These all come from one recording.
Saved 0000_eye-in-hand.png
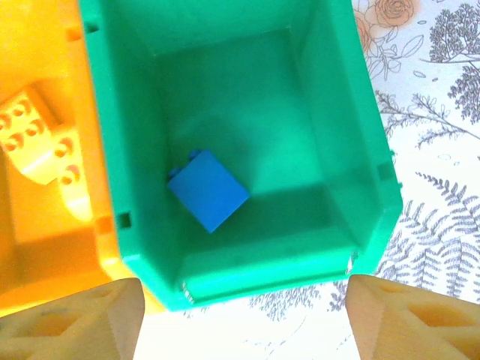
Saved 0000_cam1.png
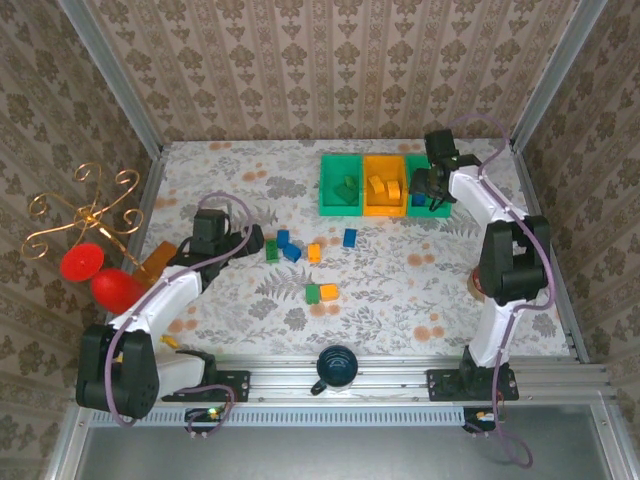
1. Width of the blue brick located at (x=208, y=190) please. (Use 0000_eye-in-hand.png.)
3.9 centimetres
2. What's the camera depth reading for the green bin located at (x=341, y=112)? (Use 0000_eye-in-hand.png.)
14.1 centimetres
